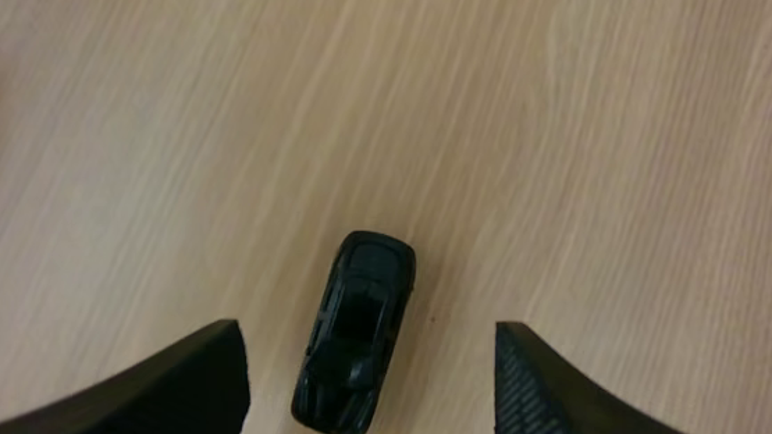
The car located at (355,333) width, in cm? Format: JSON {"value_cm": 2.8}
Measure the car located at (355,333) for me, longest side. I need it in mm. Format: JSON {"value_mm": 67}
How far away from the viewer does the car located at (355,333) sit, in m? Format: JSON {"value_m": 0.176}
